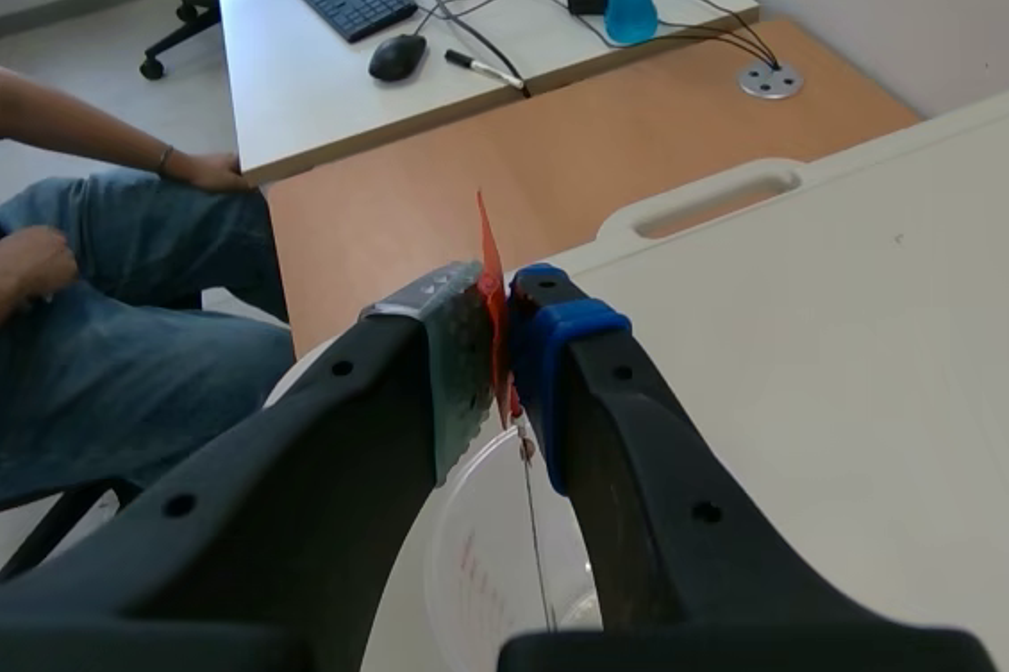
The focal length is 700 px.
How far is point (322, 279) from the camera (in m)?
0.692
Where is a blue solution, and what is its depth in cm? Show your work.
Location: (629, 20)
Endpoints: (608, 6), (654, 6)
Apparent size = 654 - 608 = 46 px
Actual size ≈ 5.9 cm
Distance = focal length · actual size / apparent size = 700 · 5.9 / 46 = 89.8 cm
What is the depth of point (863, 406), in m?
0.310
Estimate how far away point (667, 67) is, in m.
0.874
